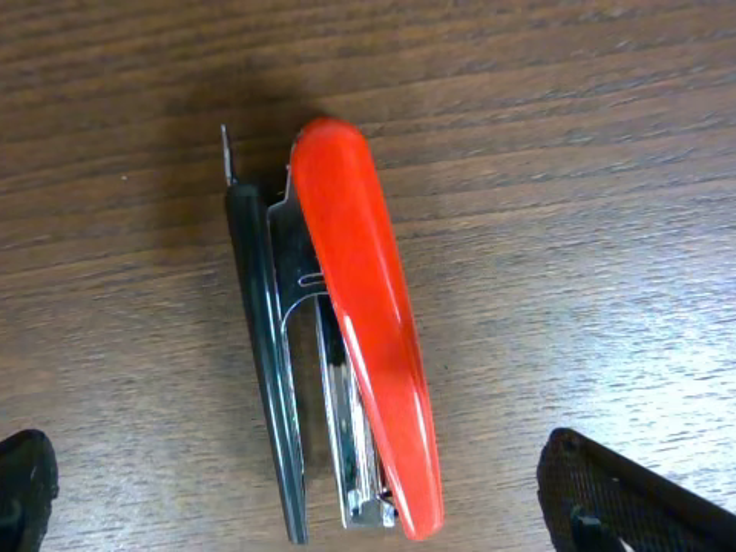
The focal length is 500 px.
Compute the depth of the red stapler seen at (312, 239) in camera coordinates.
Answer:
3.9 in
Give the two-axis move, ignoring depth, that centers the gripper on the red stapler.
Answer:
right by 0.1 in, up by 1.4 in
